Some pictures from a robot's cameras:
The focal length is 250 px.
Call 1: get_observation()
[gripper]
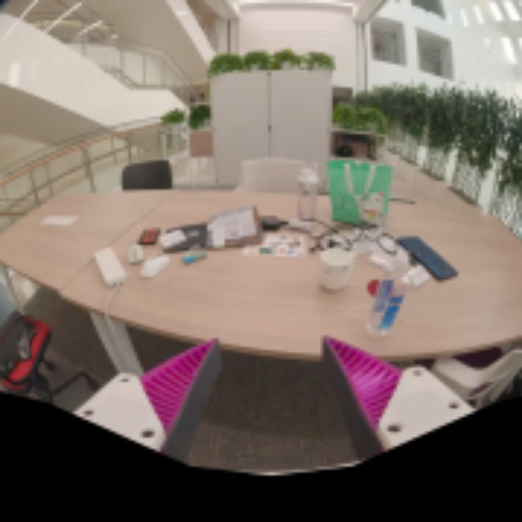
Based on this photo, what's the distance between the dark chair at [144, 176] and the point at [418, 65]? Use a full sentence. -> The segment joining the dark chair at [144, 176] and the point at [418, 65] has a length of 6.37 m.
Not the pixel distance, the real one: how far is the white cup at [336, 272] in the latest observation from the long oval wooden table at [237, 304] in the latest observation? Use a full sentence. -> The distance of the white cup at [336, 272] in the latest observation from the long oval wooden table at [237, 304] in the latest observation is about 0.27 m.
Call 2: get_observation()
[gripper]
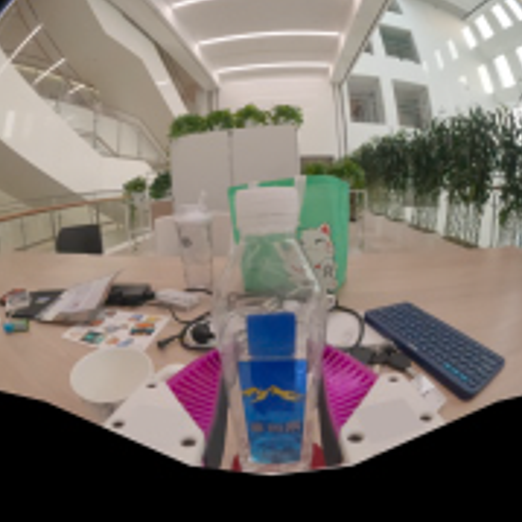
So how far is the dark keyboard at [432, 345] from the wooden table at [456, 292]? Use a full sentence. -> The 3D distance between the dark keyboard at [432, 345] and the wooden table at [456, 292] comes to 0.28 m.
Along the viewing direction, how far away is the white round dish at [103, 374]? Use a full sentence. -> From where the picture was taken, the white round dish at [103, 374] is about 0.18 m away.
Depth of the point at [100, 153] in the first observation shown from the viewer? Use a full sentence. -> In camera coordinates, the point at [100, 153] in the first observation shown has a depth of 3.59 m.
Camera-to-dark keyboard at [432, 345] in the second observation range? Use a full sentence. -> The camera sees the dark keyboard at [432, 345] in the second observation at a depth of 0.31 m.
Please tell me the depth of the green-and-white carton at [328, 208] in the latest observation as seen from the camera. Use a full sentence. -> In camera coordinates, the green-and-white carton at [328, 208] in the latest observation has a depth of 0.50 m.
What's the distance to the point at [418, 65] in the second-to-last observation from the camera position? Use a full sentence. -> Relative to the camera, the point at [418, 65] in the second-to-last observation sits at a depth of 3.70 m.
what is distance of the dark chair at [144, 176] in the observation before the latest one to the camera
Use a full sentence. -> The dark chair at [144, 176] in the observation before the latest one lies at roughly 1.80 m from the camera.
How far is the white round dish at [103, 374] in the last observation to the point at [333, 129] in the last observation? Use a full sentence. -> The vector from the white round dish at [103, 374] in the last observation to the point at [333, 129] in the last observation has a length of 7.36 m.
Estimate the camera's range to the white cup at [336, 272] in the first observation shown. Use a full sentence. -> Measured from the camera, the white cup at [336, 272] in the first observation shown is 0.65 m away.
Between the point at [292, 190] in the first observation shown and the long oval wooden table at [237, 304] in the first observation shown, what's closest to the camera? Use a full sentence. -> Out of the point at [292, 190] in the first observation shown and the long oval wooden table at [237, 304] in the first observation shown, closest to the camera is the long oval wooden table at [237, 304] in the first observation shown.
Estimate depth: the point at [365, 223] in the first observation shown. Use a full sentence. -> The estimated depth of the point at [365, 223] in the first observation shown from the camera is 1.00 m.
